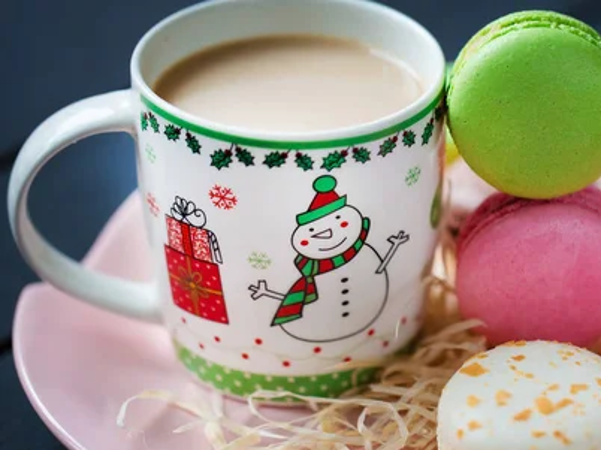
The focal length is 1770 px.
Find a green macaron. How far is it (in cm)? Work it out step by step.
Location: (538, 103)
Edges: (510, 14), (565, 192)
Size in pixels = √((565 - 510)² + (192 - 14)²) = 186 px
Real size ≈ 4.7 cm
Distance from the camera = focal length × real size / size in pixels = 1770 × 4.7 / 186 = 44.7 cm
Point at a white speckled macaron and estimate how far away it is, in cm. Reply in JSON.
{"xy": [537, 426], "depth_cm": 42.3}
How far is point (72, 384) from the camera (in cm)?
46.9
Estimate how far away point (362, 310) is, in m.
0.462
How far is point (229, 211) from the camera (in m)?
0.436
